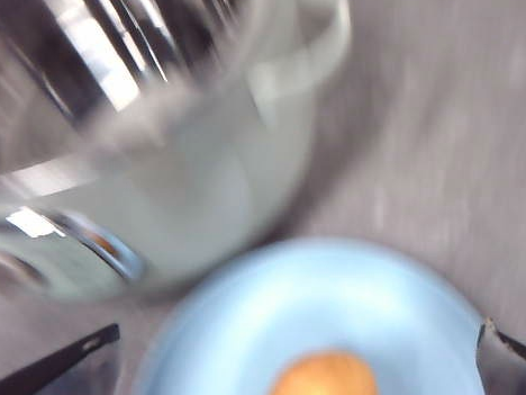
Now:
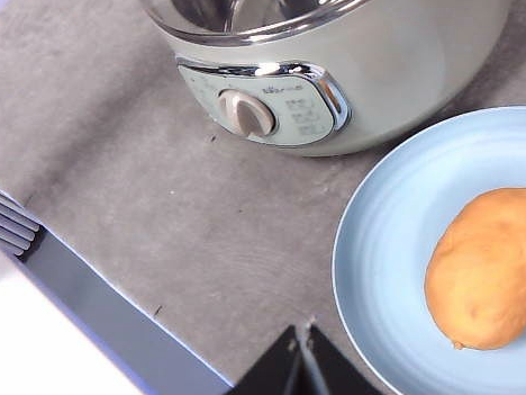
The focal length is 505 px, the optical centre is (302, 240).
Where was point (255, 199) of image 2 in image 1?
[37, 348]
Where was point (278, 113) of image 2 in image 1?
[41, 267]
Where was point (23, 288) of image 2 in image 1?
out of view
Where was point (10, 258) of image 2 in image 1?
out of view
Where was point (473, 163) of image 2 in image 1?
[291, 301]
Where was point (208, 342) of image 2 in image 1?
out of view
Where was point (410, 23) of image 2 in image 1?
[202, 168]
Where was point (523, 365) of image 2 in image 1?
out of view
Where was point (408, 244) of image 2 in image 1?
out of view
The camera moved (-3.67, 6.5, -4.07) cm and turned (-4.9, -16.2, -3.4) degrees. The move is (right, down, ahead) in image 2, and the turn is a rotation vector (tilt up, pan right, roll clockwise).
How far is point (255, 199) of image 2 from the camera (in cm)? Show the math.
Match in image 1: (37, 348)
Lens distortion: small
Without the rotation = (37, 348) rotated by (4.9, 16.2, 3.4) degrees = (198, 285)
Shift in y = 285 - 199 = 86 px
Pixels from centre = 285 - 240 = 45 px
Depth = (focal length × move down - pixels from centre × move ahead) / shift = (505 × 6.5 - 45 × (-4.07)) / 86 = (3282.5 - (-183.15)) / 86 = 3465.65 / 86 = 40.3 cm
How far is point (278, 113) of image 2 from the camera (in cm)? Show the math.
Match in image 1: (41, 267)
Lens distortion: small
Without the rotation = (41, 267) rotated by (4.9, 16.2, 3.4) degrees = (203, 213)
Shift in y = 213 - 113 = 100 px
Pixels from centre = 213 - 240 = -27 px
Depth = (focal length × move down - pixels from centre × move ahead) / shift = (505 × 6.5 - (-27) × (-4.07)) / 100 = (3282.5 - 109.89) / 100 = 3172.61 / 100 = 31.7 cm
